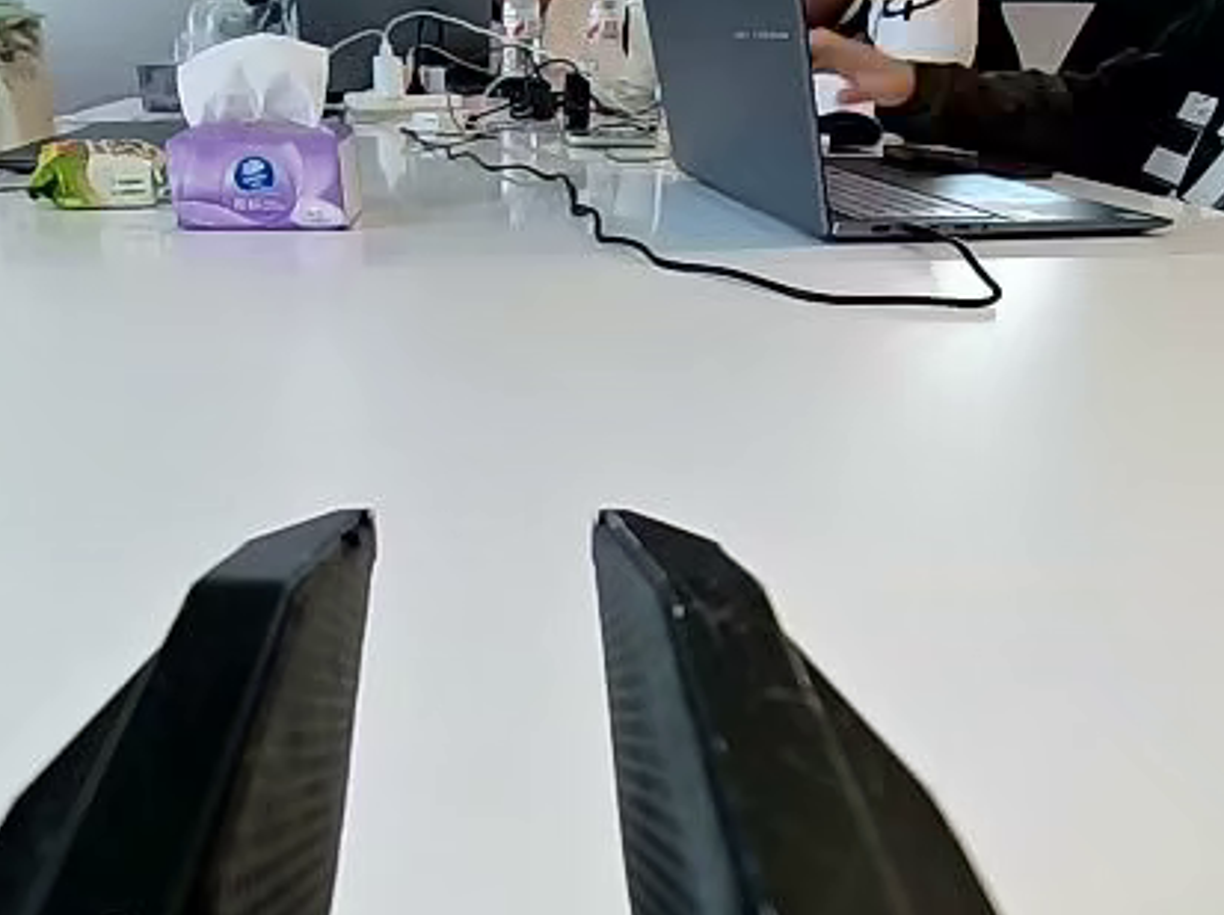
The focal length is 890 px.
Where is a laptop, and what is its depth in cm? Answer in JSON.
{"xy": [751, 25], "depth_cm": 61.0}
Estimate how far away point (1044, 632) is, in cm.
22.5
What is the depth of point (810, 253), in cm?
57.3
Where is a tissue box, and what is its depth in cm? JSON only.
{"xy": [238, 173], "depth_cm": 60.5}
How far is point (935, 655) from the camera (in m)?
0.216
